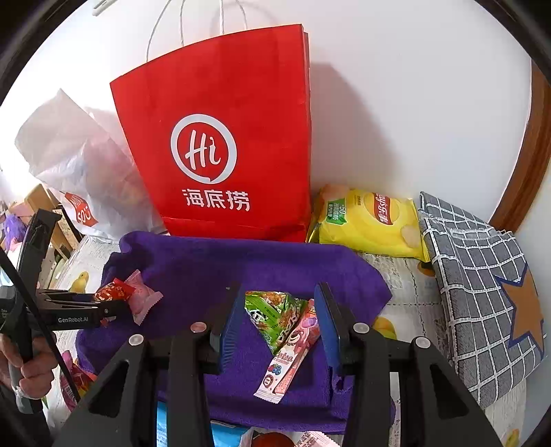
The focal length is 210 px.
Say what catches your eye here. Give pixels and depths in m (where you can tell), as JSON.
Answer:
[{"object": "yellow chips bag", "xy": [368, 224], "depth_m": 0.273}, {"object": "pink stick", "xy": [293, 347], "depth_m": 0.178}, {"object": "grey checked cloth", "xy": [482, 282]}, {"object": "green pack", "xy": [267, 311], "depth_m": 0.186}, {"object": "red bag", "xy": [220, 138], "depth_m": 0.191}]

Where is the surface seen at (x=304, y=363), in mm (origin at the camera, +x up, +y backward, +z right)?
(-130, -184, 24)

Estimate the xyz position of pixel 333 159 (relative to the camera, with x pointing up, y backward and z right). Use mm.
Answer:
(117, -309, 84)

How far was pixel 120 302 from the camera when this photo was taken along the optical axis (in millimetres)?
191

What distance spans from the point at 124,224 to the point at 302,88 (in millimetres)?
329

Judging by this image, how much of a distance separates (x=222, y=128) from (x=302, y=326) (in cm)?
21.0

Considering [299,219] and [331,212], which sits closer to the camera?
[299,219]

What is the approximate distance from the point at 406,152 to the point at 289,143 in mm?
219

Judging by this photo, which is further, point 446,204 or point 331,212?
point 446,204

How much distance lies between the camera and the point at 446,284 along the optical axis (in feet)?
0.62

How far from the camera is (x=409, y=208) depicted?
29.3 centimetres

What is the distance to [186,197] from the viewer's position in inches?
10.15

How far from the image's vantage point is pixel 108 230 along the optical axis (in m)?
0.28

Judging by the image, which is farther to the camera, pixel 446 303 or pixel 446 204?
pixel 446 204

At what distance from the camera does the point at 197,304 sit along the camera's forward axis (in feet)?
0.79

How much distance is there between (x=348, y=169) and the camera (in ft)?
1.04

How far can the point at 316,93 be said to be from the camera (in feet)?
0.79

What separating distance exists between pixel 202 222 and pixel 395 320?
283 millimetres
